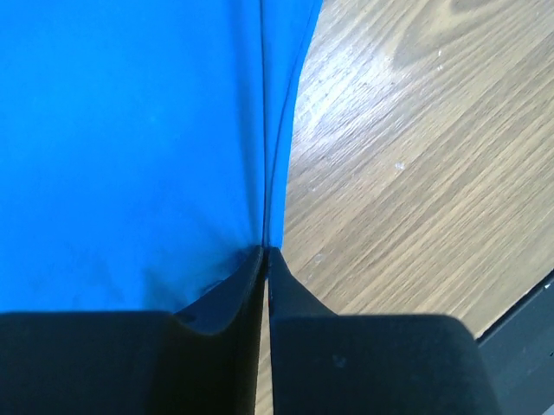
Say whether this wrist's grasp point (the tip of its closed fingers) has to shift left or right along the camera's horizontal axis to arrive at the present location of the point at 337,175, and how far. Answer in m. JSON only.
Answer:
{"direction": "right", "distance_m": 0.032}

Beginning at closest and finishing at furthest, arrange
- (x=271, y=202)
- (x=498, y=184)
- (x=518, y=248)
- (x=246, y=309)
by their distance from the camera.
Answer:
1. (x=246, y=309)
2. (x=271, y=202)
3. (x=498, y=184)
4. (x=518, y=248)

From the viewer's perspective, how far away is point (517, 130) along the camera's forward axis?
17.6 centimetres

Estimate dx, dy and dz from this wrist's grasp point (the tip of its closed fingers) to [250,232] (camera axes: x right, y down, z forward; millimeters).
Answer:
(-6, -10, -3)

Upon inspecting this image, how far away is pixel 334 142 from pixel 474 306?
15.1cm

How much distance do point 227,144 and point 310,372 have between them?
0.362ft

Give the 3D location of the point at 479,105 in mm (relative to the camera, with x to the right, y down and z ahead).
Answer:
(97, -52, 163)

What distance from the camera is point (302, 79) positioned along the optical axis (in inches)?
5.25

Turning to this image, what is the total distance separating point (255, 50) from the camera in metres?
0.123

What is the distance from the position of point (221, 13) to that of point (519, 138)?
0.164 m

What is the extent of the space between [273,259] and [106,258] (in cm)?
6.8

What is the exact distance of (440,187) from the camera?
17.2 centimetres

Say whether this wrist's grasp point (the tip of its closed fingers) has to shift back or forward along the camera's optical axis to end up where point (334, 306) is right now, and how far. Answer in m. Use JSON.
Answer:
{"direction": "forward", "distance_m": 0.028}

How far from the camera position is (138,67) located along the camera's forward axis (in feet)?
0.377

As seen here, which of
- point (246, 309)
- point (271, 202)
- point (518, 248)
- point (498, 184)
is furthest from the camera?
point (518, 248)

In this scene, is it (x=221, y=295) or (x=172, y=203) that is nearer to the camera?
(x=221, y=295)

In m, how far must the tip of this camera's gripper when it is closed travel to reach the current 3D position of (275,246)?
0.006

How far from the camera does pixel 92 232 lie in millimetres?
130

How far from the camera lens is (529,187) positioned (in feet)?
0.634

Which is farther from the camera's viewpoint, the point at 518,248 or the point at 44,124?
the point at 518,248

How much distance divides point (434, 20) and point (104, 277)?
0.571ft

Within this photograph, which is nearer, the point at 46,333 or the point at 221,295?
the point at 46,333

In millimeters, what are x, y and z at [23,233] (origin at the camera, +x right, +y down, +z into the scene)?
(-95, 8, 124)

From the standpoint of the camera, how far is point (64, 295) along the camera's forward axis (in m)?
0.135

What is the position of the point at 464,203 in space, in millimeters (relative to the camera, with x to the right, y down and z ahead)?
(100, -4, 181)

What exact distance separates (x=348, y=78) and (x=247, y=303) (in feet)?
0.333

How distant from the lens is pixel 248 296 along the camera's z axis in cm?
9.0
